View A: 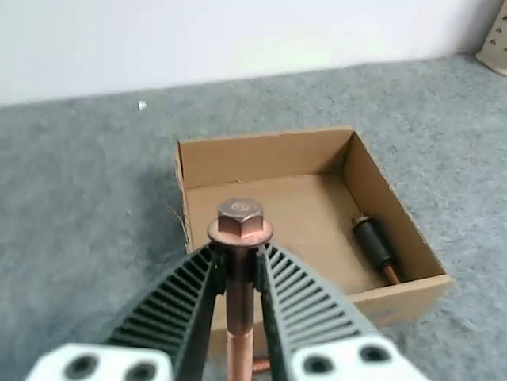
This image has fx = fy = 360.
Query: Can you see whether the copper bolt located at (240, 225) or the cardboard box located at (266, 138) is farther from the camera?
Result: The cardboard box.
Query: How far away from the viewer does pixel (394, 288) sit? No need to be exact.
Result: Roughly 0.22 metres.
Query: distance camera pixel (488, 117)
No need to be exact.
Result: Roughly 0.43 metres.
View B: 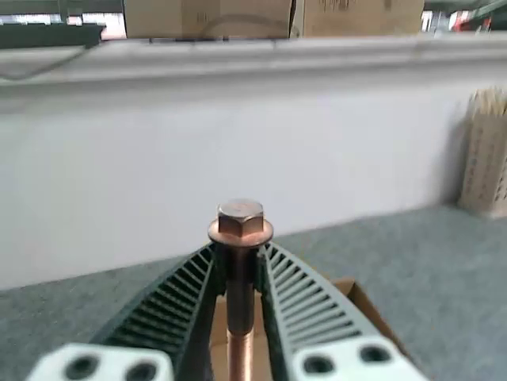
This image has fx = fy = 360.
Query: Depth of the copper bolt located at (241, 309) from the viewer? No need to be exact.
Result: Roughly 0.12 metres.
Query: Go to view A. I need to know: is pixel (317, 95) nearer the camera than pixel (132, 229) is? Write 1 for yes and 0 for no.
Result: 0
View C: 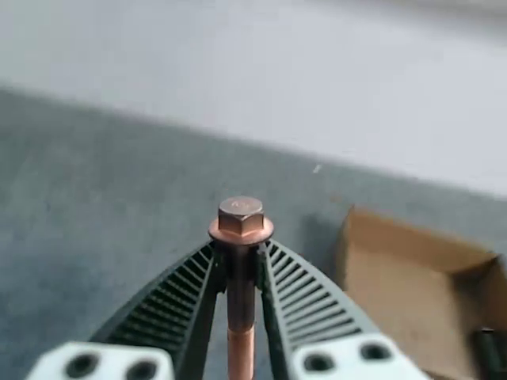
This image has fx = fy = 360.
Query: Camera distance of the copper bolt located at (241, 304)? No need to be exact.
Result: Roughly 0.13 metres.
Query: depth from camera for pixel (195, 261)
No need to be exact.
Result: Roughly 0.11 metres.
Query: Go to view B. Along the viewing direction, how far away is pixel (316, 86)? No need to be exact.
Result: Roughly 0.47 metres.
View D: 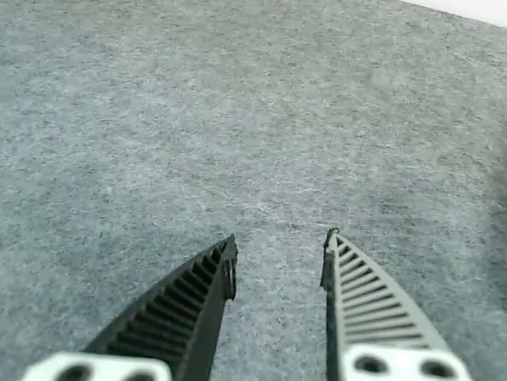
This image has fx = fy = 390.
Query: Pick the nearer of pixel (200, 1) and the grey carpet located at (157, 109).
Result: The grey carpet located at (157, 109).
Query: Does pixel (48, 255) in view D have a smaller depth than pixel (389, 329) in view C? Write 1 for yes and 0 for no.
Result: 1
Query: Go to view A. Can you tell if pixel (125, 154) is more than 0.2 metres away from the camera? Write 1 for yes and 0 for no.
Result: 1
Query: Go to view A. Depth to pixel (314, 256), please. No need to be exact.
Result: Roughly 0.28 metres.
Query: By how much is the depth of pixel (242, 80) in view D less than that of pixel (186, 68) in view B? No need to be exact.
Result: 0.09 metres.
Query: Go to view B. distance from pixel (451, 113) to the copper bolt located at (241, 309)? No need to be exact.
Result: Roughly 0.56 metres.
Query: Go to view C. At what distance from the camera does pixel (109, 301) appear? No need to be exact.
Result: Roughly 0.30 metres.
